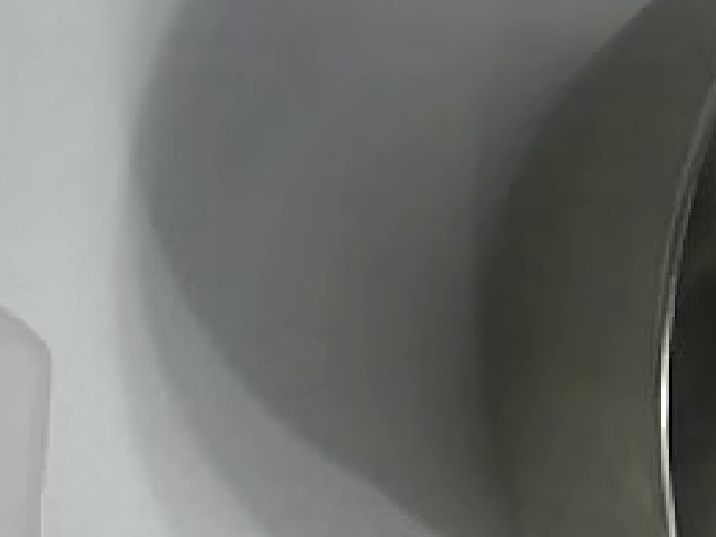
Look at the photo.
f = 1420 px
<question>is point 331,17 closer than 10 cm to the camera</question>
<answer>No</answer>
<question>Which object lies further away from the lens, point 81,400 or point 408,505? Reply in plain English.</question>
<answer>My answer is point 408,505.</answer>
<question>distance camera point 216,166
Answer in centimeters. Round it. Reply in plain English.</question>
<answer>Roughly 32 cm from the viewpoint.</answer>
<question>Distance between point 408,505 and point 414,461 please
Answer in centimeters. Round it. Reply in plain English.</question>
<answer>Around 1 cm.</answer>
<question>From this vantage point, how far off is point 414,461, in centimeters? Round it. Reply in plain English.</question>
<answer>About 35 cm from the camera.</answer>
